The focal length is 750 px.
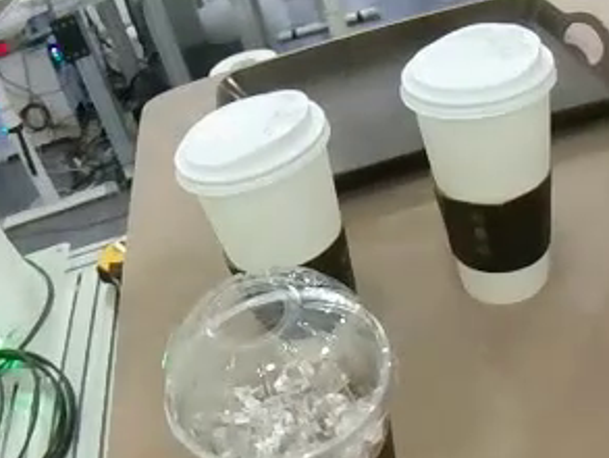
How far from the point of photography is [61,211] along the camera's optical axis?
2602mm

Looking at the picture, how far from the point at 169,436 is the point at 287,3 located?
10.550 feet

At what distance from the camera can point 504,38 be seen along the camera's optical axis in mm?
421

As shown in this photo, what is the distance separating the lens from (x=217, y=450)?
25.8 cm

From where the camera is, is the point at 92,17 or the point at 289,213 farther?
the point at 92,17

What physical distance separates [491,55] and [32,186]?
8.742ft

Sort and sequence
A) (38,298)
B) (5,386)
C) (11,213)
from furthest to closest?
(11,213)
(38,298)
(5,386)

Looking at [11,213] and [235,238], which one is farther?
[11,213]

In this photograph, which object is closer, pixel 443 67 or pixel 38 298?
pixel 443 67

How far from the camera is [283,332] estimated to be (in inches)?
10.29

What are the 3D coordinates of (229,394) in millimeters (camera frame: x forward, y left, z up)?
(257, 26, -57)

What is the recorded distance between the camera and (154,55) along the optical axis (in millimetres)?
2537

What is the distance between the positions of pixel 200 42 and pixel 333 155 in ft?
7.113

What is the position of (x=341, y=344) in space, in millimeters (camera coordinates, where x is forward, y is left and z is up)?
(268, -13, -41)

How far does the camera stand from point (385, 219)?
59.3cm

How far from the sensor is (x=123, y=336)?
568mm

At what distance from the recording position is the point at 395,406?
17.31 inches

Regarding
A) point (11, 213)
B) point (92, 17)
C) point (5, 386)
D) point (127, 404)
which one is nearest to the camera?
point (127, 404)

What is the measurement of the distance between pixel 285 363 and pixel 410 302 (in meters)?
0.264

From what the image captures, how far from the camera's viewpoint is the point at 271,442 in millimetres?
255

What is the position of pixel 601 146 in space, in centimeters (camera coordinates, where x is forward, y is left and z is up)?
(59.8, -24.8, 7.2)

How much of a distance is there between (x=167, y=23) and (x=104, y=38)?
29.9 cm

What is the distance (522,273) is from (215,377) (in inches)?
10.63
